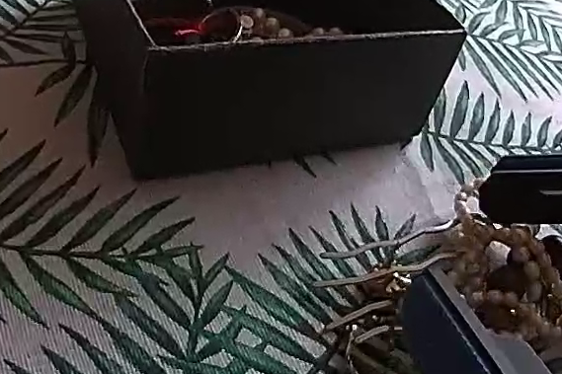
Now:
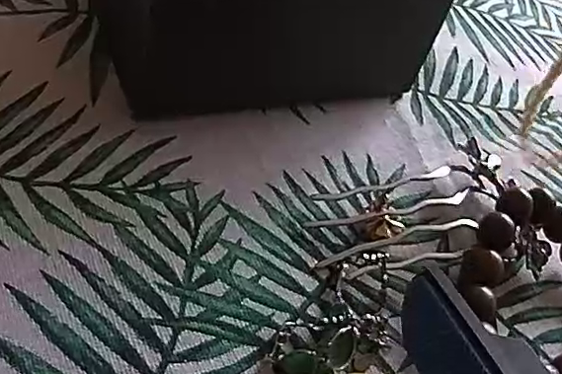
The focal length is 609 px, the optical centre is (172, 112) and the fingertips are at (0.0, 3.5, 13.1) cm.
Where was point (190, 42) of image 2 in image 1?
[189, 103]
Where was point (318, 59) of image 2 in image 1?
[324, 108]
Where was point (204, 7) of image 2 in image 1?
[203, 66]
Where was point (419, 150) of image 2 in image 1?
[429, 199]
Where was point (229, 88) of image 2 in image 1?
[232, 145]
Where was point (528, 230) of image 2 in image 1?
[542, 277]
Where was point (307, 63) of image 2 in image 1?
[313, 113]
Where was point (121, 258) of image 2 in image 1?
[123, 330]
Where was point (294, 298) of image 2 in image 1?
[301, 366]
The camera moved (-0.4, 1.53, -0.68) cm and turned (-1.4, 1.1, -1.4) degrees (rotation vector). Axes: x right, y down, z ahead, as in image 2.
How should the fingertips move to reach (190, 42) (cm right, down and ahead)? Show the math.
In image 1: (189, 103)
Lens distortion: small
With the camera's turn undone = (189, 103) rotated by (1.4, -1.1, 1.4) degrees = (178, 88)
Disparity in y = 88 - 42 = 46 px
Pixels from centre = 88 - 112 = -24 px
Depth = (focal length * move down - pixels from centre * move ahead) / disparity = (609 * 1.53 - (-24) * (-0.68)) / 46 = (931.77 - 16.32) / 46 = 915.45 / 46 = 19.9 cm
Right of the camera = (x - centre x) * depth / focal length = (190 - 172) * 19.9 / 609 = 0.6 cm
Down from the camera = (y - centre y) * depth / focal length = (42 - 112) * 19.9 / 609 = -2.3 cm
Offset = (right, down, depth) - fingertips = (0.6, -2.3, 19.9) - (0.0, 3.5, 13.1) = (0.6, -5.8, 6.8) cm
Between the fingers? no
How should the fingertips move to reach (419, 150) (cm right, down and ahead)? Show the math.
In image 1: (429, 199)
Lens distortion: too large to triangulate
Depth: about 22.9 cm
Right of the camera: about 9.9 cm
Down from the camera: about 1.5 cm
Offset = (right, down, depth) - fingertips = (9.9, 1.5, 22.9) - (0.0, 3.5, 13.1) = (9.9, -2.0, 9.8) cm
Between the fingers? no
